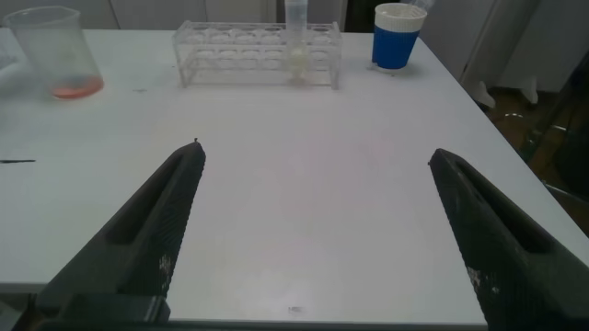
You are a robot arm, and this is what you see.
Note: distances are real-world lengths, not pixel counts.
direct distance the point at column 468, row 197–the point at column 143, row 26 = 60.5 in
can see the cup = Yes
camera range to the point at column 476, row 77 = 62.3 in
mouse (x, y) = Not in view
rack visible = Yes
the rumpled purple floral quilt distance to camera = Not in view
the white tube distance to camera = 16.9 in
